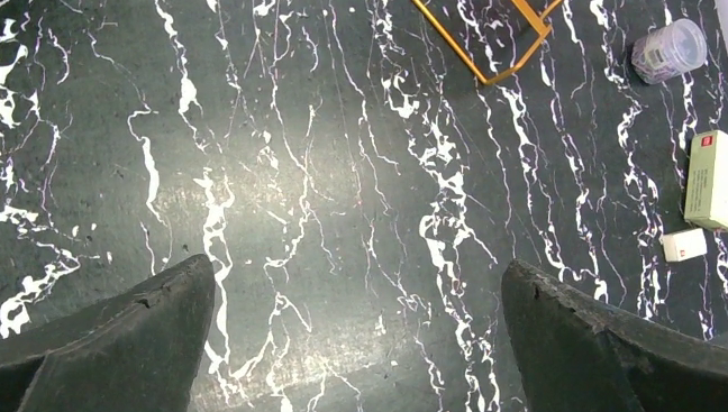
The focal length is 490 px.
- closer to viewer the point at (706, 139) vs the point at (360, 381): The point at (360, 381).
- estimated depth of the point at (575, 128): 53.4 centimeters.
- the point at (153, 98) vs the point at (443, 85) closest: The point at (153, 98).
- the point at (633, 307) observed depth: 53.6 centimeters.
- the point at (443, 85) distance from the point at (153, 98): 26.0 centimeters.
